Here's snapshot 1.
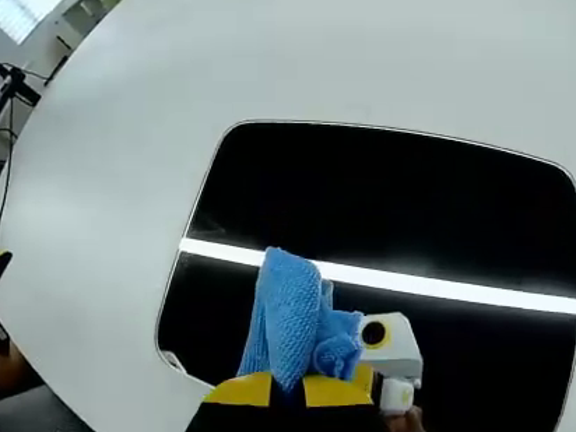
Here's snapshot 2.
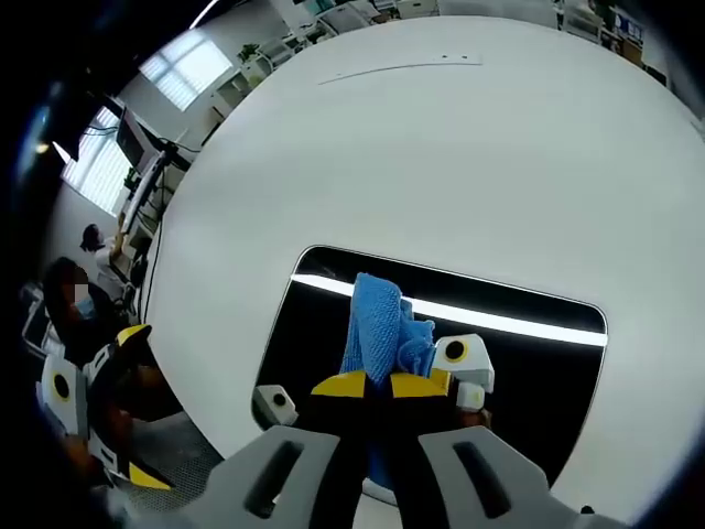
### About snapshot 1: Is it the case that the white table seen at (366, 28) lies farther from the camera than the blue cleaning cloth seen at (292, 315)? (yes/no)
yes

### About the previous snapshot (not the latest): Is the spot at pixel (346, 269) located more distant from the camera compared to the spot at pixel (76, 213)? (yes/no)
no

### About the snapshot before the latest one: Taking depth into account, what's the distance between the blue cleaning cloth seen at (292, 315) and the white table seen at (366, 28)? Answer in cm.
approx 22.7 centimeters

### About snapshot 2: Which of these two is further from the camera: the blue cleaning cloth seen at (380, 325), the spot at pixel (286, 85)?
My answer is the spot at pixel (286, 85).

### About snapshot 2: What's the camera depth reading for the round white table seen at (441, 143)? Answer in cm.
Maybe 17.7 centimeters.

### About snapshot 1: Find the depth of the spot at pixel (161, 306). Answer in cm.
I'd estimate 15.2 centimeters.

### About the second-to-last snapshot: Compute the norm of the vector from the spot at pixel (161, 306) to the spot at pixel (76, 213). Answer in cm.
About 14.0 centimeters.

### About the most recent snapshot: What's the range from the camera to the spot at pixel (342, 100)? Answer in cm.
Roughly 26.3 centimeters from the viewpoint.

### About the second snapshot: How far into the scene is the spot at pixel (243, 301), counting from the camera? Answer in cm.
Looks like 19.5 centimeters.

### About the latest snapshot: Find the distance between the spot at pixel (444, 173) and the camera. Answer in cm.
16.6 centimeters from the camera.

